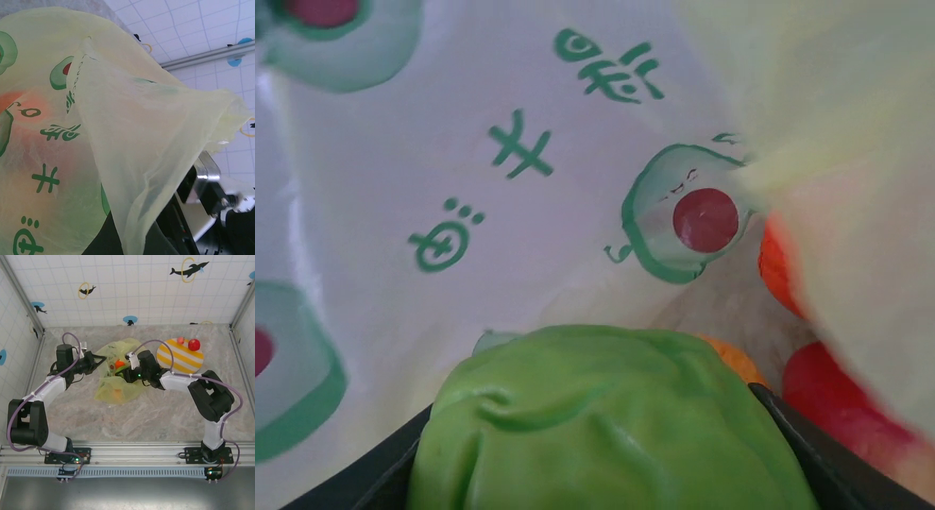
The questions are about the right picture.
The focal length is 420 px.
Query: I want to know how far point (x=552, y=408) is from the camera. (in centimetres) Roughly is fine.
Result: 6 cm
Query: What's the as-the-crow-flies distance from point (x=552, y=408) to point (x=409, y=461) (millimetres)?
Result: 25 mm
